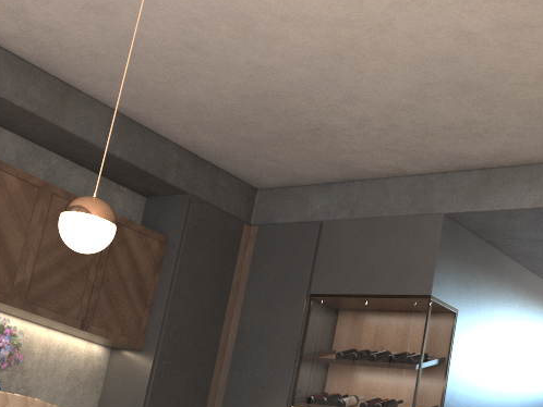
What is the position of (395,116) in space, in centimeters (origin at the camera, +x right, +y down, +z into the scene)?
(74, -52, 588)

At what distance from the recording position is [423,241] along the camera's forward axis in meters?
6.49

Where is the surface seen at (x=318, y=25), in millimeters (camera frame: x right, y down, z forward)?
(236, -902, 4979)

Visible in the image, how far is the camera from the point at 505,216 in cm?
629

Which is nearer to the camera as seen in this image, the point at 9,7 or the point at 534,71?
the point at 534,71

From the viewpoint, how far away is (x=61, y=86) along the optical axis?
6.27 meters

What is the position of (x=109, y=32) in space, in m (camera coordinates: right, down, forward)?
(-0.92, -0.97, 5.48)

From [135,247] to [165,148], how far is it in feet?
2.45

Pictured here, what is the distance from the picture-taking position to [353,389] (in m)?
6.43

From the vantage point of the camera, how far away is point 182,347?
692 cm

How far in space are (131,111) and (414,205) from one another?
2.04m

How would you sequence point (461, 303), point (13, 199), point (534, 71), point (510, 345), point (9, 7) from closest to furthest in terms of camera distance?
point (534, 71) → point (9, 7) → point (13, 199) → point (461, 303) → point (510, 345)

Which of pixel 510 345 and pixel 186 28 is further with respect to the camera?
pixel 510 345

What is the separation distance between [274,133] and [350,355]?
1.59 meters

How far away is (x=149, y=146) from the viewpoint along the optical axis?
269 inches

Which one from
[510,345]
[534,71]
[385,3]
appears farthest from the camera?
[510,345]

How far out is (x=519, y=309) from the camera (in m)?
7.19

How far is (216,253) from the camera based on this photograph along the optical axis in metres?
7.25

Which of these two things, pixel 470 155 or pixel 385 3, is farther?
pixel 470 155

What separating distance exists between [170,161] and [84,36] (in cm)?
158

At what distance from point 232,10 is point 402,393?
272 centimetres

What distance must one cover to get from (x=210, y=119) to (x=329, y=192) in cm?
121

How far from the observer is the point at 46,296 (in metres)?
6.24
